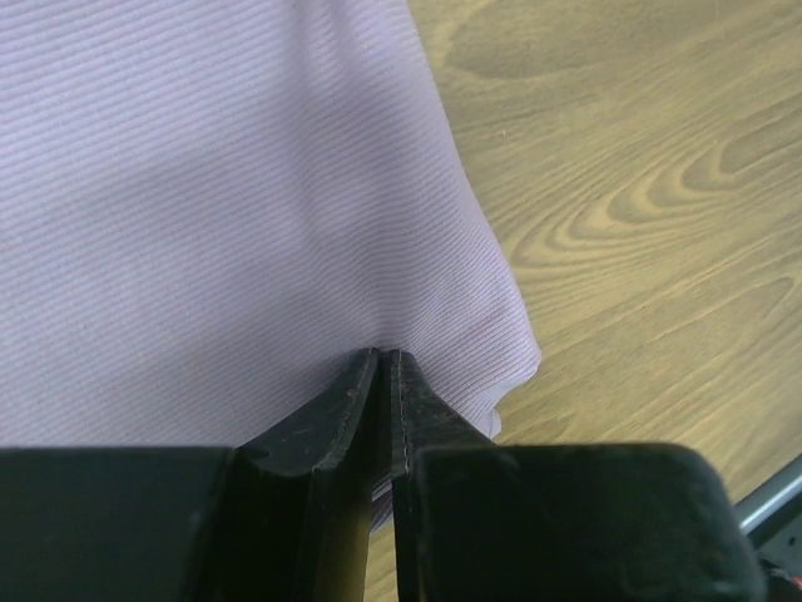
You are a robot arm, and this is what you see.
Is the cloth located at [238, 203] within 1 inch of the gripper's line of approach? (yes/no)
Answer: No.
